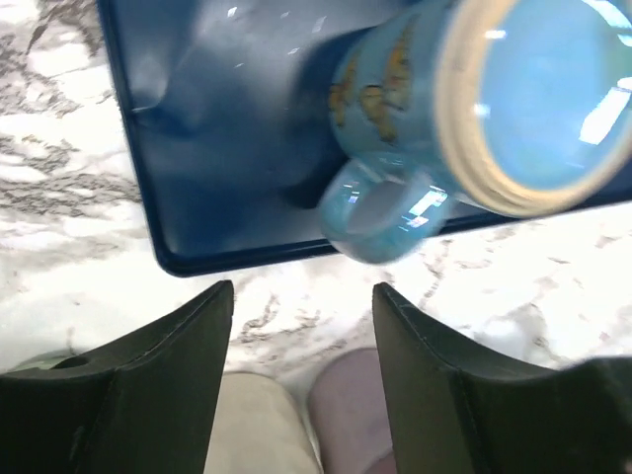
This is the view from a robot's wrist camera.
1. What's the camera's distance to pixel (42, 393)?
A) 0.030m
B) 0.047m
B)
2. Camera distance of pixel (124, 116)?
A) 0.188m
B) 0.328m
A)
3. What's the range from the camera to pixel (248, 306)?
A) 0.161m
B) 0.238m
B)
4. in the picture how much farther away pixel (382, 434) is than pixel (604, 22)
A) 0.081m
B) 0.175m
A)
